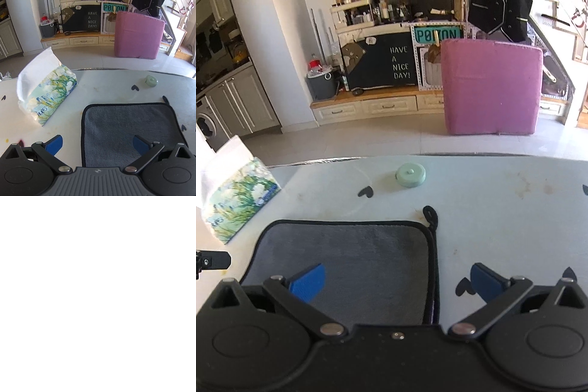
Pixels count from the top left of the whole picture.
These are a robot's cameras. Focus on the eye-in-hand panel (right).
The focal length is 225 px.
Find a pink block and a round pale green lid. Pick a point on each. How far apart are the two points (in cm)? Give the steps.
Pink block: pixel (491, 87), depth ≈ 131.0 cm
Round pale green lid: pixel (411, 176), depth ≈ 37.4 cm
Gap across the image ≈ 100.8 cm
Depth gap = 131.0 - 37.4 = 93.6 cm
Distance = sqrt(gap across the image^2 + depth gap^2) = sqrt(100.8^2 + 93.6^2) = 137.6 cm
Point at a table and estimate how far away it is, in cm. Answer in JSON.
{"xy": [530, 217], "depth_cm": 30.7}
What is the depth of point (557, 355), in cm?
3.7
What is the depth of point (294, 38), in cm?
138.0
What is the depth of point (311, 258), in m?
0.308
